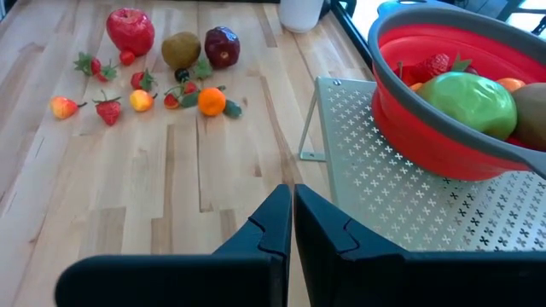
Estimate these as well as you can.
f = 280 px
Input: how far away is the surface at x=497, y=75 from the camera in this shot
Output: Approximately 286 mm.
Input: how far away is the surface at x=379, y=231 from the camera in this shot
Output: Approximately 210 mm.
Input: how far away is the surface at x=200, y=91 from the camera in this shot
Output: Approximately 432 mm.
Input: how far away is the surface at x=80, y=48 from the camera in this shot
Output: Approximately 514 mm.
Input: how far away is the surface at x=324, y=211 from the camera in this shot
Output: Approximately 80 mm.
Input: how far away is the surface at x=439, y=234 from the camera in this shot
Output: Approximately 213 mm.
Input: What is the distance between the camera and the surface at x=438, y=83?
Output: Approximately 224 mm.
